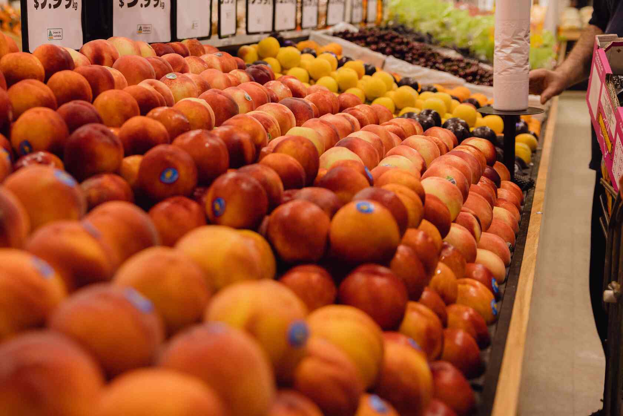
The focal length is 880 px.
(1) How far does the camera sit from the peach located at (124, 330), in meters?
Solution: Roughly 0.56 m from the viewpoint.
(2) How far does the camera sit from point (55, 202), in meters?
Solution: Roughly 0.62 m from the viewpoint.
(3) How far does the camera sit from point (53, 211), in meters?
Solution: Roughly 0.62 m from the viewpoint.
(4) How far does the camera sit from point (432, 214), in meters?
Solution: Roughly 0.77 m from the viewpoint.
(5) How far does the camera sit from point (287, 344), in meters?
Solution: Roughly 0.59 m from the viewpoint.
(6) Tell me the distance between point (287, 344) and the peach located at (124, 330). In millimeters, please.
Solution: 108 mm
